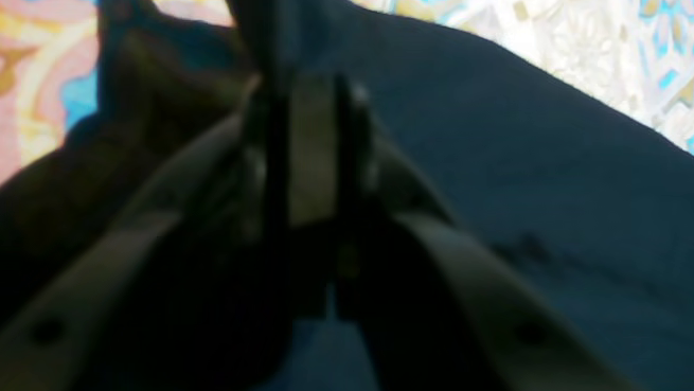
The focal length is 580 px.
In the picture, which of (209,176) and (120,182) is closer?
(209,176)

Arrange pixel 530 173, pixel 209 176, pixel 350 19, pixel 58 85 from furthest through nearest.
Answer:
pixel 530 173, pixel 350 19, pixel 58 85, pixel 209 176

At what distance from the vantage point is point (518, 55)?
0.217 meters

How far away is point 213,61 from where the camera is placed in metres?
0.146

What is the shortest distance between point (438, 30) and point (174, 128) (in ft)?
0.310

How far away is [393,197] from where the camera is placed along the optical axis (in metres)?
0.091

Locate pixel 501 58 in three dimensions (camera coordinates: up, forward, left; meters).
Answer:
(0.049, 0.205, -0.054)

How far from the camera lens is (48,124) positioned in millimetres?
125

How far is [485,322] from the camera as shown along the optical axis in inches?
2.78

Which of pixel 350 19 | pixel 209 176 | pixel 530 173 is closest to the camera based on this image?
pixel 209 176

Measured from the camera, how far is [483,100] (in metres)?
0.198

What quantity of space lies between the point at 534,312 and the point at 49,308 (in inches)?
2.34

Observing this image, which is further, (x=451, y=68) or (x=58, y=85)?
(x=451, y=68)

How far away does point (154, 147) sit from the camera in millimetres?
140

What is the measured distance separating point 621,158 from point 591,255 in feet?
0.145

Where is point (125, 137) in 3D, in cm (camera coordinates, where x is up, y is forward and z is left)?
(1.4, 13.6, 5.4)

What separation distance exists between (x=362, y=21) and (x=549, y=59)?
0.096m

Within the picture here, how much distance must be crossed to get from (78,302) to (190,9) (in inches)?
3.74

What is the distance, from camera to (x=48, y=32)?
0.405ft

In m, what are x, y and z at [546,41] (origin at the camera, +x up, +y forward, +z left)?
(0.062, 0.233, -0.079)

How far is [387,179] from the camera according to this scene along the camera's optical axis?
3.70 inches

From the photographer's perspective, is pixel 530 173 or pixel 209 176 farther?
pixel 530 173
